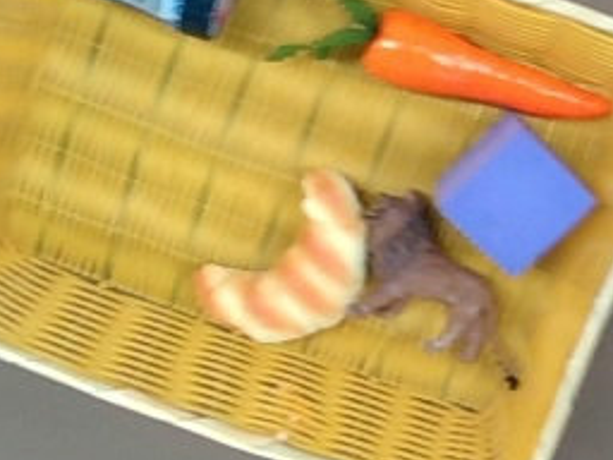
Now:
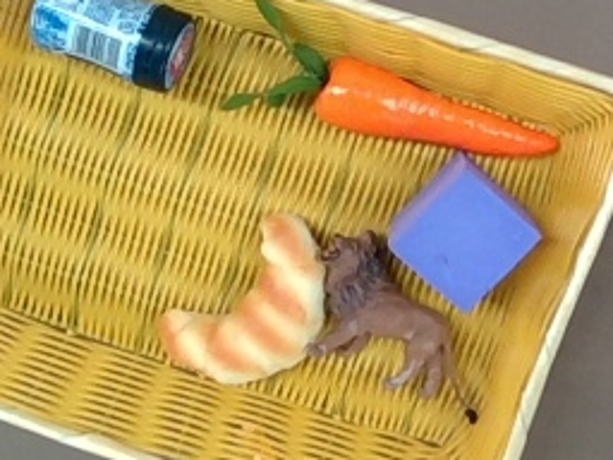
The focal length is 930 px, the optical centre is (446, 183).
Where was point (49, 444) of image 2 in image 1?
[82, 398]
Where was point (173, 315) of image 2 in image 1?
[210, 270]
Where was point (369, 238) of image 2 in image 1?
[415, 197]
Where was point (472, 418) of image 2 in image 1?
[513, 384]
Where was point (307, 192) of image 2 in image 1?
[351, 148]
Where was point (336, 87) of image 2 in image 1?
[386, 40]
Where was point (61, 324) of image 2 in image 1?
[94, 276]
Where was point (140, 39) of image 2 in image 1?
out of view
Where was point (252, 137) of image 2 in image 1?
[296, 90]
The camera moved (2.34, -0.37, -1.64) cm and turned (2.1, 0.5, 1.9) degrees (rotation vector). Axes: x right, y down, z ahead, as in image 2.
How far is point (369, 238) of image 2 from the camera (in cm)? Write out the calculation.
Same point in image 1: (415, 197)
Lens distortion: small
Without the rotation = (415, 197) rotated by (-2.1, -0.5, -1.9) degrees = (408, 232)
Parallax in x = 408 - 369 = 39 px
Pixels from centre = 408 - 446 = -38 px
Depth = (focal length * move right - pixels from centre * move ahead) / parallax = (930 * 2.34 - (-38) * (-1.64)) / 39 = (2176.2 - 62.32) / 39 = 2113.88 / 39 = 54.2 cm
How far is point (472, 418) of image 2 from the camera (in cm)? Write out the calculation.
Same point in image 1: (513, 384)
Lens distortion: small
Without the rotation = (513, 384) rotated by (-2.1, -0.5, -1.9) degrees = (513, 418)
Parallax in x = 513 - 472 = 41 px
Pixels from centre = 513 - 446 = 67 px
Depth = (focal length * move right - pixels from centre * move ahead) / parallax = (930 * 2.34 - 67 * (-1.64)) / 41 = (2176.2 - (-109.88)) / 41 = 2286.08 / 41 = 55.8 cm
